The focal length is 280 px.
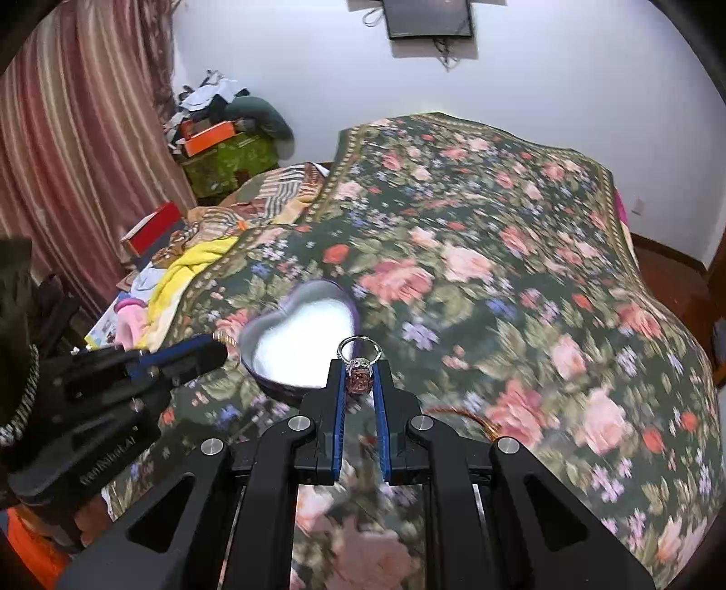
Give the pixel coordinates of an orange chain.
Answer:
(490, 429)

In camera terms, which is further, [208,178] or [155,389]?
[208,178]

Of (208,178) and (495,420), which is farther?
(208,178)

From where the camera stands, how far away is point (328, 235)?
32.6 centimetres

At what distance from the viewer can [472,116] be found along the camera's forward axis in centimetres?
107.7

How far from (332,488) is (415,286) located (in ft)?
0.579

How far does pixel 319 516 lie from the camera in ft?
0.463

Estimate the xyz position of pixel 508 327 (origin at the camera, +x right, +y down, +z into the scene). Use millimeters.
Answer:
(125, 22, 201)

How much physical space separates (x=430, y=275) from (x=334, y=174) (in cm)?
43.6

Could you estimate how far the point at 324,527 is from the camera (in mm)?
136

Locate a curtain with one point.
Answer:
(76, 150)

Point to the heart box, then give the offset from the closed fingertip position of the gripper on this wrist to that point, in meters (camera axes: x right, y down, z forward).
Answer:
[303, 336], offset (-0.041, -0.007, 0.092)

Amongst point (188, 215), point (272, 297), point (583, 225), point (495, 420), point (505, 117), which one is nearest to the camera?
point (495, 420)

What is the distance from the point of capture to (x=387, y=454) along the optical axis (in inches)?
2.65

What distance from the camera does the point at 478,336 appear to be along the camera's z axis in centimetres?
20.4

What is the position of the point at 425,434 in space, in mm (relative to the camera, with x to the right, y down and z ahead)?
(20, 37, 70)

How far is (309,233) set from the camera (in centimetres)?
34.3

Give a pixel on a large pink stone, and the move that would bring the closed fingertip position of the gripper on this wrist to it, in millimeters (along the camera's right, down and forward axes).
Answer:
[359, 375], offset (1, -4, -9)

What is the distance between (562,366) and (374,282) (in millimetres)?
181

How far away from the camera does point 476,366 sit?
196 millimetres

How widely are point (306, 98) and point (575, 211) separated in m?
1.475
